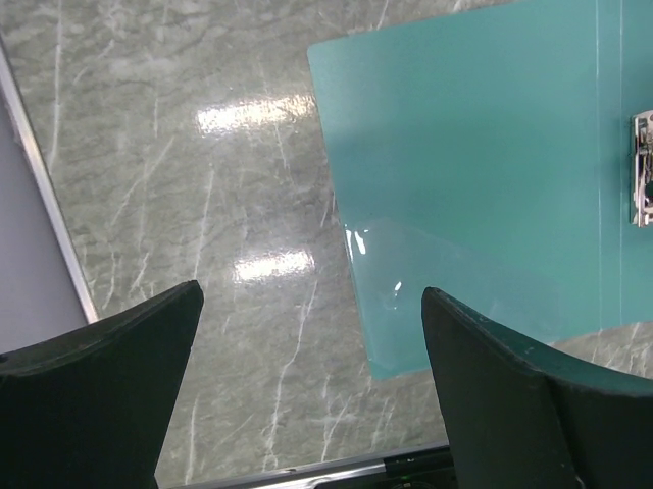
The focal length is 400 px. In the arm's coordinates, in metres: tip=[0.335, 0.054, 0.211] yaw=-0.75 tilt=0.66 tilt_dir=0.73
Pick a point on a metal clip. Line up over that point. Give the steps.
Metal clip: pixel (645, 193)
Where the gripper would land: (303, 214)
Gap right in the image ~ 0.304 m
Gap up in the image ~ 0.021 m
Image right, in the arm's axes = (cos(yaw), sin(yaw)) = (cos(-0.75), sin(-0.75)) = (0.732, -0.682)
Image up, in the arm's axes = (-sin(yaw), cos(yaw)) = (0.682, 0.732)
Move = gap right * image right + gap up * image up = 0.304 * (0.732, -0.682) + 0.021 * (0.682, 0.732) = (0.237, -0.192) m
Target = tip + move = (0.335, 0.054) + (0.237, -0.192) = (0.572, -0.138) m
Length of the move = sqrt(0.237**2 + (-0.192)**2) = 0.305 m
Already lined up (within 0.02 m)? 0.305 >= 0.02, so no
